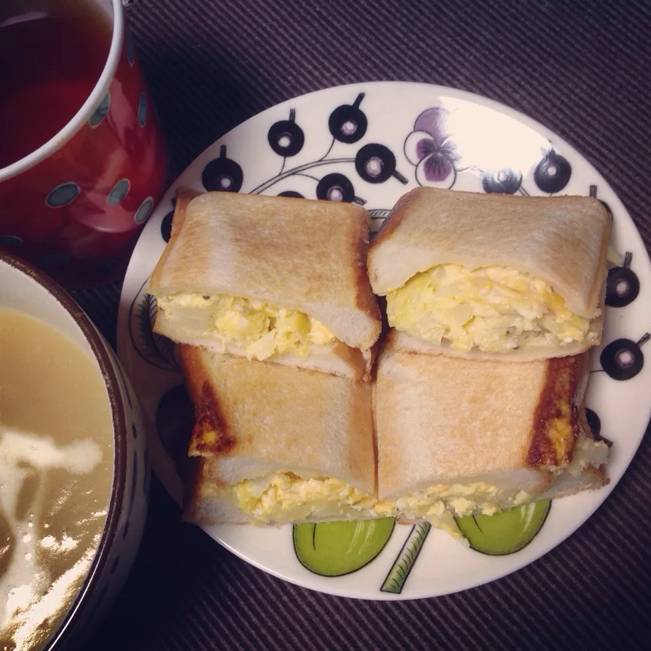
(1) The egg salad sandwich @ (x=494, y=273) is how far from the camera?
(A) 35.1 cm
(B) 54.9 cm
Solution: A
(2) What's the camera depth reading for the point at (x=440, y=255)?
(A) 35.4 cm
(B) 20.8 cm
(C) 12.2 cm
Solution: A
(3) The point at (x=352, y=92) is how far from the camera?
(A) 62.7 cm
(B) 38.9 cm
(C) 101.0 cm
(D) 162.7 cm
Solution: B
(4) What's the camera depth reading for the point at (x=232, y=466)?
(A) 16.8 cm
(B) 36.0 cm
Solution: B
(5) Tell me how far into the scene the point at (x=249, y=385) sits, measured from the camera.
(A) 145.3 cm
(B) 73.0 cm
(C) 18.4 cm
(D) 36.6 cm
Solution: D
